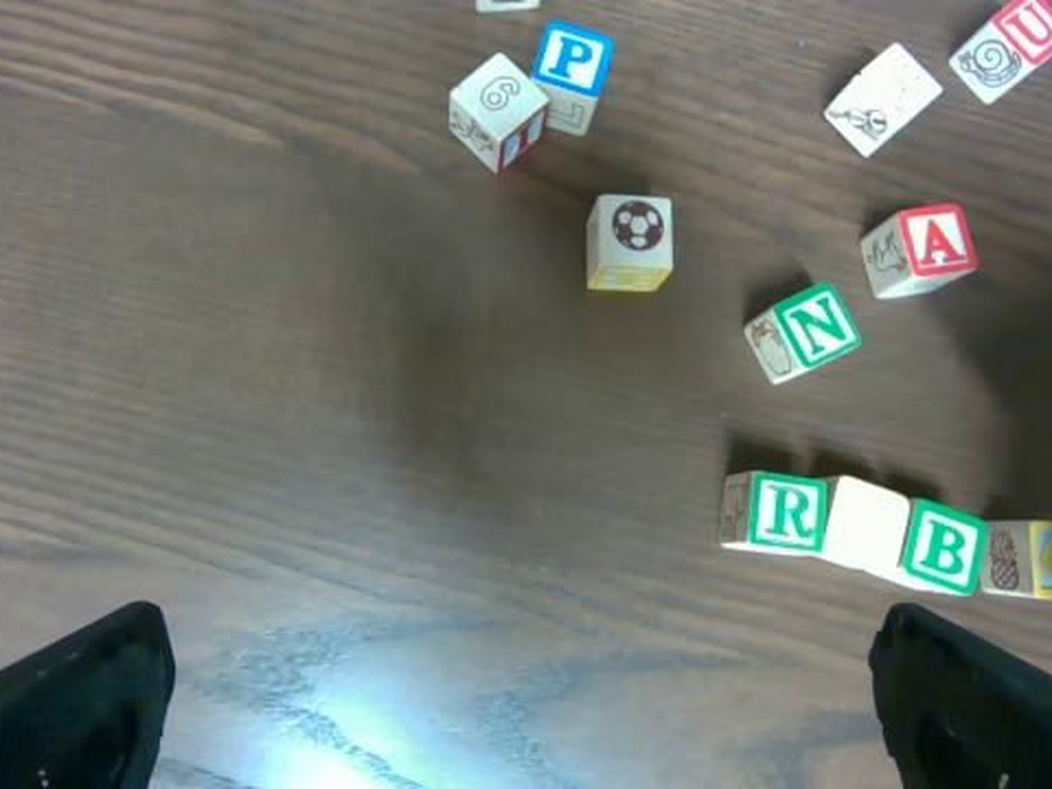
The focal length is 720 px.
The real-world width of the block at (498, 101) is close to 0.036 metres.
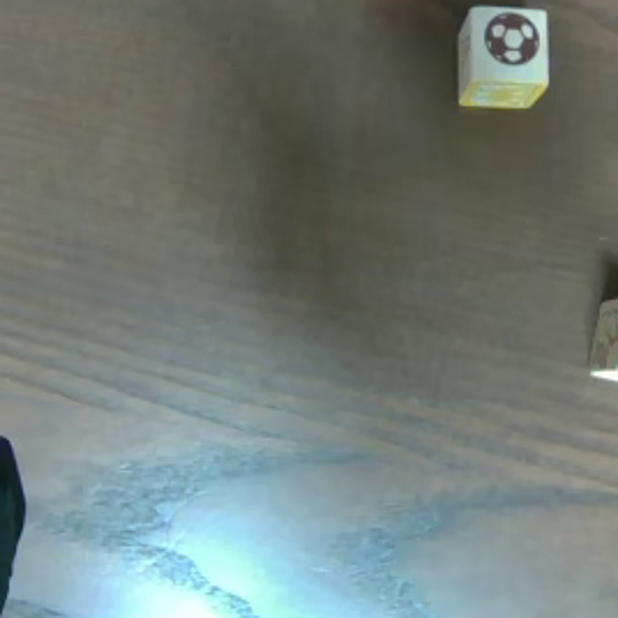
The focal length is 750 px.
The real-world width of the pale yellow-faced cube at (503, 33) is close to 0.033 metres.
